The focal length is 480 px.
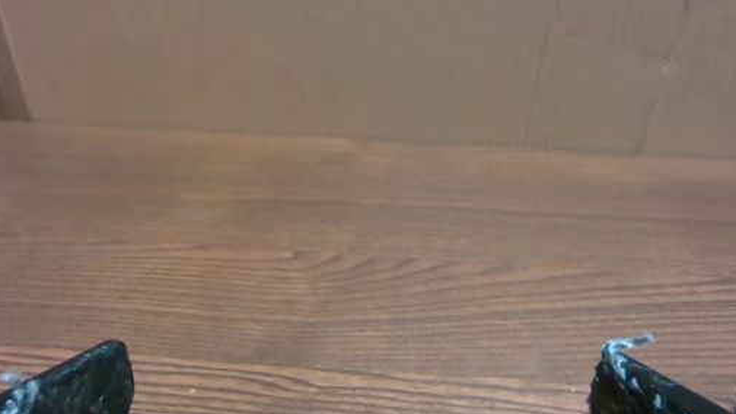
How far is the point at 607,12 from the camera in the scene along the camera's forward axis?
0.53 metres

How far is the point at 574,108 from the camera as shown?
0.59m

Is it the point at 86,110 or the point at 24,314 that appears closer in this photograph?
the point at 24,314

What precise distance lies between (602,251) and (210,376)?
337 mm

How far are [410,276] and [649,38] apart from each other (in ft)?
1.36

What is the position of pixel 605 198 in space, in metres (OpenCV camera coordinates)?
(0.252, -0.008, 0.499)

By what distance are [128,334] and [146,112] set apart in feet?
1.30

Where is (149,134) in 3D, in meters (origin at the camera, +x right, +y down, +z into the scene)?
(-0.287, -0.095, 0.619)

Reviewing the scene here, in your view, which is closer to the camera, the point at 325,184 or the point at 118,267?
the point at 118,267

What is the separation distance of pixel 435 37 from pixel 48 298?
0.46 metres

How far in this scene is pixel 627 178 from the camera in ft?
1.77

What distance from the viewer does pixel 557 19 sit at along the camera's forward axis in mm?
537

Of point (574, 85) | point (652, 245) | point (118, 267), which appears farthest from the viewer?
point (574, 85)

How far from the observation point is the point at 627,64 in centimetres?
55.6

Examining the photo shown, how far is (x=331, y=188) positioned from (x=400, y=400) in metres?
0.27

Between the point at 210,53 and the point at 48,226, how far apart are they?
275 mm

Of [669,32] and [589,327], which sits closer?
[589,327]

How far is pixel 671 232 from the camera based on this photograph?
17.58 inches

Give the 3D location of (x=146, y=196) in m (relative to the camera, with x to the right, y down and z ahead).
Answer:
(-0.227, -0.011, 0.484)

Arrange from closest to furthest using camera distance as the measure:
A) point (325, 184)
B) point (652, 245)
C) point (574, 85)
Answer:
point (652, 245), point (325, 184), point (574, 85)

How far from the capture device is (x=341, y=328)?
0.33 metres

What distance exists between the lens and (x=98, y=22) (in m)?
0.57

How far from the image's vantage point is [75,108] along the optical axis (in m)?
0.63
